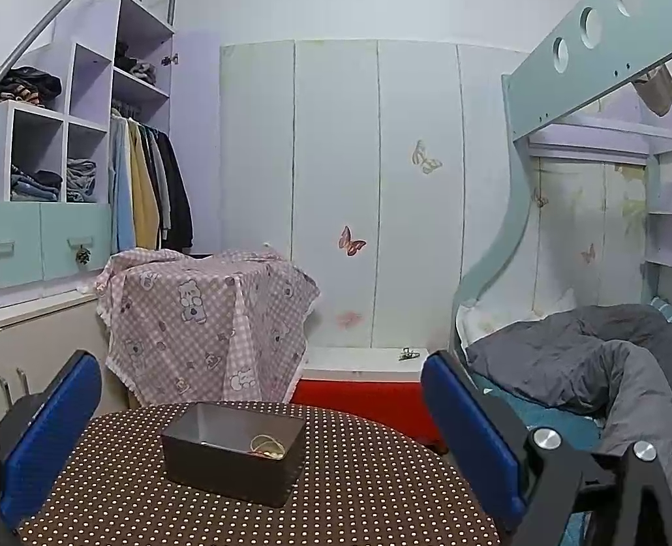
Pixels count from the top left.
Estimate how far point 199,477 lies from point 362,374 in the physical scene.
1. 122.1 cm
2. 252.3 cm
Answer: 1
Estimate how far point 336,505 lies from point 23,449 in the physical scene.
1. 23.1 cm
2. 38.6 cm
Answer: 2
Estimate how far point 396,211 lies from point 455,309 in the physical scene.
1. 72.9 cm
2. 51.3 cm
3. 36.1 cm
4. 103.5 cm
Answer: 2
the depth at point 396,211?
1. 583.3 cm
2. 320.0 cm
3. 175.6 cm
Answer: 3
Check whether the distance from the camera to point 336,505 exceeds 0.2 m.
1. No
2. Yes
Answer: 2
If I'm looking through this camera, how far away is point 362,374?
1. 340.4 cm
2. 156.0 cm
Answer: 2
